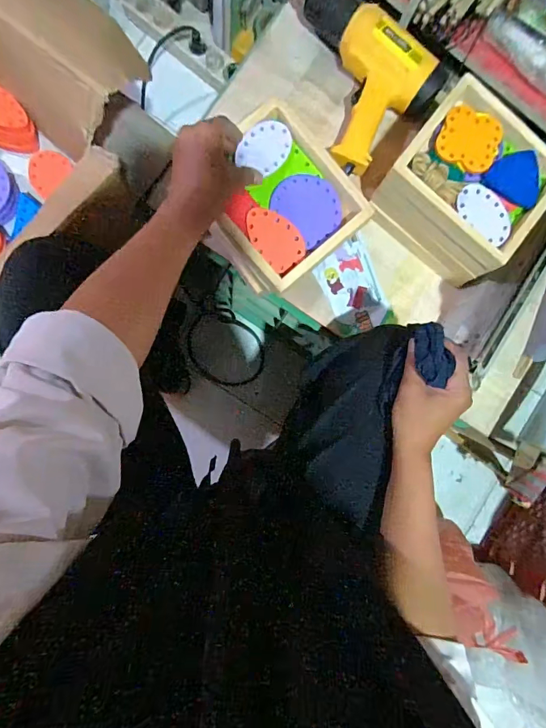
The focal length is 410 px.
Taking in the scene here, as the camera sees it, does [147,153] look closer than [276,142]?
No

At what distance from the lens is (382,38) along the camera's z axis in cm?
56.7

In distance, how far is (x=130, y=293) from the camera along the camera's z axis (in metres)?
0.366

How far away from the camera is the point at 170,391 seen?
2.814 ft

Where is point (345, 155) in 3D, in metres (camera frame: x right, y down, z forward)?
(0.102, -0.286, 0.586)

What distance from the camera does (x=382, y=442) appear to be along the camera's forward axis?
1.506ft

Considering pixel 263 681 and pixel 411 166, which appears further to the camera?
pixel 411 166

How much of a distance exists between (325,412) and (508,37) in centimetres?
58.0

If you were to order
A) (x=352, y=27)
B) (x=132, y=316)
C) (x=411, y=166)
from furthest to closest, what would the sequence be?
1. (x=352, y=27)
2. (x=411, y=166)
3. (x=132, y=316)

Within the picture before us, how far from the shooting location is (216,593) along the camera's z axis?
1.478 feet

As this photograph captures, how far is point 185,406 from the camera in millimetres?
881

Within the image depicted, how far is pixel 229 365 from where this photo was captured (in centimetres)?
90.1

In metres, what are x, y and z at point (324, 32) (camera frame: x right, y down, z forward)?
(0.073, -0.462, 0.609)

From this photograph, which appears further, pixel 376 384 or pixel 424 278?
pixel 424 278

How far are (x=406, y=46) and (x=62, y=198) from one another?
1.591 ft

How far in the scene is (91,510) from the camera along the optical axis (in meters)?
0.267

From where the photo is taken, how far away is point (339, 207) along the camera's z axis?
535 mm

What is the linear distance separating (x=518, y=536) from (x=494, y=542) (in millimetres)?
62

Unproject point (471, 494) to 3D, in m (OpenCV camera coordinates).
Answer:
(0.478, 0.316, 0.953)

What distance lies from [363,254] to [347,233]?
0.364 feet

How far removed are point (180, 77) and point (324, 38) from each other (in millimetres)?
402

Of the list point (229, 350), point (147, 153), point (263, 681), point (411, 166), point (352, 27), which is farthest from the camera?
point (229, 350)

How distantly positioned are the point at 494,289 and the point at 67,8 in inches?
24.18
